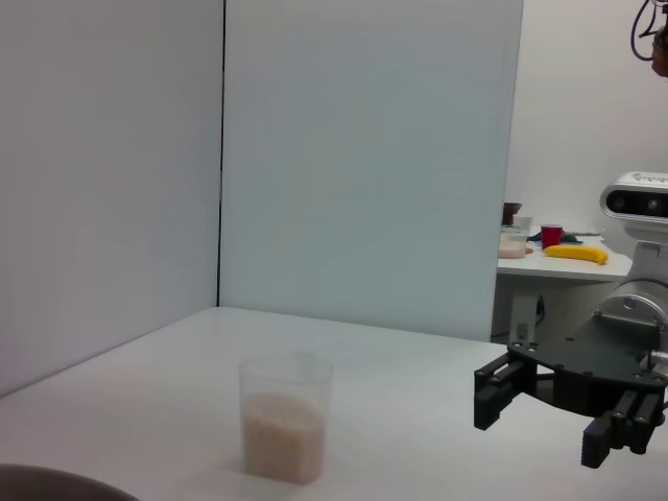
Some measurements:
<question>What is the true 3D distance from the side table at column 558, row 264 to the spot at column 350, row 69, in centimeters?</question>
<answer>111.3 centimeters.</answer>
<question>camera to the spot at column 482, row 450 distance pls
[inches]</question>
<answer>20.8 inches.</answer>
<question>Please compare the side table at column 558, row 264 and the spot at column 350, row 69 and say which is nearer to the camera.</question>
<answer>The spot at column 350, row 69.</answer>
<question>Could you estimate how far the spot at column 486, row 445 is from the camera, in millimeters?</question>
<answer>536 millimeters.</answer>
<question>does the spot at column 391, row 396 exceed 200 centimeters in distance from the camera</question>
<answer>No.</answer>
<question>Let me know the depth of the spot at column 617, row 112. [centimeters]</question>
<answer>240.1 centimeters.</answer>
